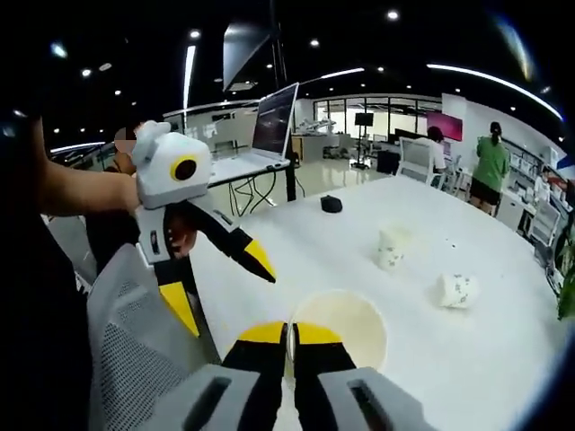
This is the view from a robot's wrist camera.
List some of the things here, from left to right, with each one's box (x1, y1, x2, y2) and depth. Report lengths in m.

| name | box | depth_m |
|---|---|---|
| laptop | [209, 83, 299, 184] | 0.539 |
| black computer mouse | [321, 195, 342, 214] | 0.578 |
| black monitor | [355, 113, 374, 127] | 3.585 |
| white paper cup | [376, 225, 412, 272] | 0.305 |
| gray mesh chair | [397, 137, 444, 189] | 1.611 |

